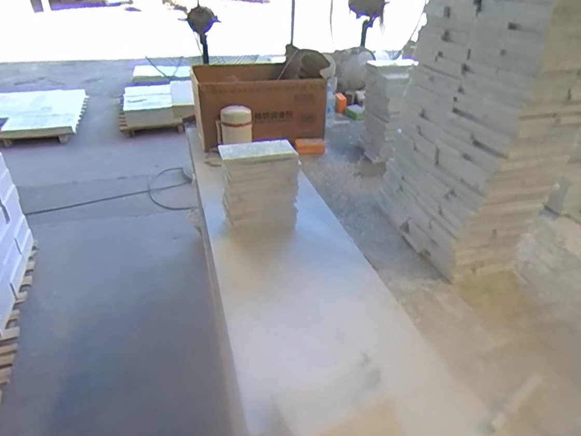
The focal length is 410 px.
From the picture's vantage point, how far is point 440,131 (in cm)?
80.9

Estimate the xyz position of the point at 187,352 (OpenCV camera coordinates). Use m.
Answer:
(-0.415, 0.538, 1.642)

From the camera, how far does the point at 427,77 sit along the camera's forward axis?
0.796 m

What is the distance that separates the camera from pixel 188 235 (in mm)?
2300

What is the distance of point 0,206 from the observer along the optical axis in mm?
1625

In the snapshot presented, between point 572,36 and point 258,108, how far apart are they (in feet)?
2.861

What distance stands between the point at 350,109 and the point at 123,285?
138.5cm

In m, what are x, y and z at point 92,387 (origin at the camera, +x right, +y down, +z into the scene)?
(-0.736, 0.632, 1.522)

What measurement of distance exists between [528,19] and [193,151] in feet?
3.199

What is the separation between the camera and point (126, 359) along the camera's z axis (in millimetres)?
1656

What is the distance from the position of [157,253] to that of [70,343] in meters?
0.655

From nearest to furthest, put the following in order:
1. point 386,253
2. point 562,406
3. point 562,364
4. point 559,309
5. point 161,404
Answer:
point 562,406
point 562,364
point 559,309
point 386,253
point 161,404

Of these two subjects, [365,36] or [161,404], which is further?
[365,36]

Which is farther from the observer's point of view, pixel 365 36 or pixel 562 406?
pixel 365 36

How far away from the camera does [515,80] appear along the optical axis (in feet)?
2.072

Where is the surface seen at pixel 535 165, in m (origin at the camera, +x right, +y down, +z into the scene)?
(0.417, -0.090, 0.696)

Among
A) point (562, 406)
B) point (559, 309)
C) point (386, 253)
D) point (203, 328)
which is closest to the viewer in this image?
point (562, 406)

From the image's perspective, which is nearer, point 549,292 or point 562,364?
point 562,364

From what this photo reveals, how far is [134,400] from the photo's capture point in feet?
4.853

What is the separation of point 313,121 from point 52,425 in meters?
1.356

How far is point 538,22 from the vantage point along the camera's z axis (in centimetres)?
57.1

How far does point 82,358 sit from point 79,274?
21.99 inches

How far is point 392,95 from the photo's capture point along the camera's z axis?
114.6 cm
